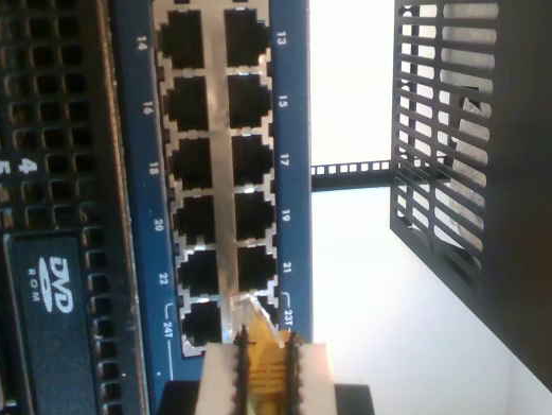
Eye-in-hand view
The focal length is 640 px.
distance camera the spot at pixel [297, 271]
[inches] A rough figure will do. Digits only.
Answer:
6
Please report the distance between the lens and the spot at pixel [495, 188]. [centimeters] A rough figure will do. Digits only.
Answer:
39
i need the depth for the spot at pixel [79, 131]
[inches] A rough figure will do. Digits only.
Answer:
5
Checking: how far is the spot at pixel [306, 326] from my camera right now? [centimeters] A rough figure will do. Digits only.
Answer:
17
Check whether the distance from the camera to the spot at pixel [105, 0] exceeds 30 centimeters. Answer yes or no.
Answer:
No.
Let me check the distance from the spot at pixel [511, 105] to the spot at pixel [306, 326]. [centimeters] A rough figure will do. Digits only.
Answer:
25
